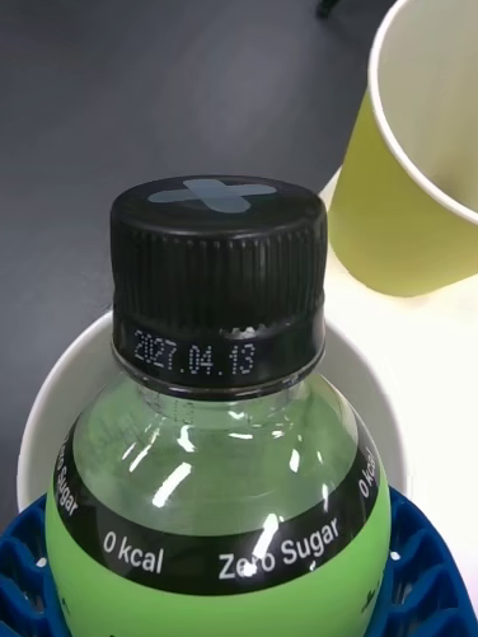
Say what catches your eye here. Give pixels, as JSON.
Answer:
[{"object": "plastic bottle", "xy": [216, 504]}]

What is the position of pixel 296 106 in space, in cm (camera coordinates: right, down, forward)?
(16.8, -62.0, 145.6)

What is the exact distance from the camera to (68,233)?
4.310 feet

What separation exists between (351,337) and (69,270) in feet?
3.725

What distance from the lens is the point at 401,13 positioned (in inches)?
13.47

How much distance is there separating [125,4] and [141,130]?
44.4cm

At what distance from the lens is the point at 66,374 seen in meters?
0.273

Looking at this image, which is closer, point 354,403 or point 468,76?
point 354,403

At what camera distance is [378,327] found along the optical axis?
52.4 cm

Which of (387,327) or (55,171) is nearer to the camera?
(387,327)

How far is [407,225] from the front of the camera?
363mm

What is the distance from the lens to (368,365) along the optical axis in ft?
0.922

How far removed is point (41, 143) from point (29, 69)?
0.250 meters

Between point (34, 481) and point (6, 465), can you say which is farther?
point (6, 465)

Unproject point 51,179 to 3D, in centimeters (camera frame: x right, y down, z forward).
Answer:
(-51.5, -38.1, 134.8)

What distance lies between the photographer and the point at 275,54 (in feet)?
4.897

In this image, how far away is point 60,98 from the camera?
4.626 feet

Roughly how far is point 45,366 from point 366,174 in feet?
3.448
